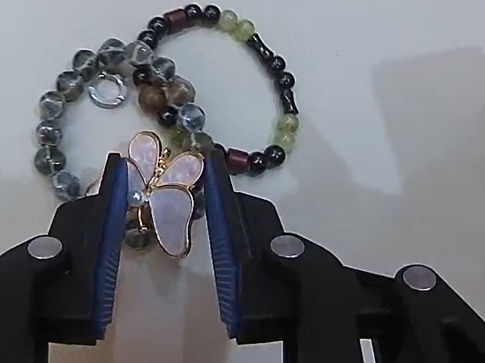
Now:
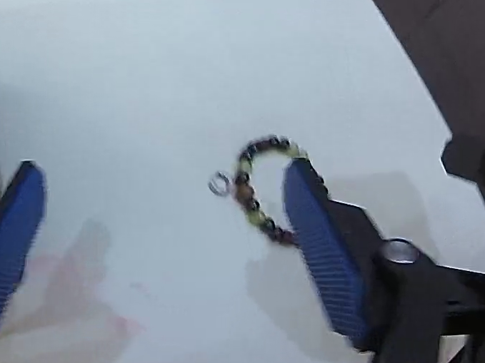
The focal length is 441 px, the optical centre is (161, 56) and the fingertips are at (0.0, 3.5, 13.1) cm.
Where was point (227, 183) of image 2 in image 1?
[119, 88]
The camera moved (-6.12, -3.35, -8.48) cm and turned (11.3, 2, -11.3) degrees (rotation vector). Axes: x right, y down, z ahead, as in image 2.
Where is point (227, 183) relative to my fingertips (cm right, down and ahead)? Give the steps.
In image 1: (119, 88)
Lens distortion: small
With the camera's turn undone = (119, 88) rotated by (-11.3, -2, 11.3) degrees = (87, 167)
Shift in x = 87 − 227 = -140 px
Pixels from centre = 87 − 161 = -74 px
Depth = (focal length × move right − pixels from centre × move ahead) / shift = (441 × (-6.12) − (-74) × (-8.48)) / (-140) = (-2698.92 − 627.52) / (-140) = -3326.44 / (-140) = 23.8 cm
Right of the camera ≈ 3.7 cm
Down from the camera ≈ 7.1 cm
Offset = (right, down, depth) − fingertips = (3.7, 7.1, 23.8) − (0.0, 3.5, 13.1) = (3.7, 3.6, 10.7) cm
Would the fingertips close on that exact spot? no
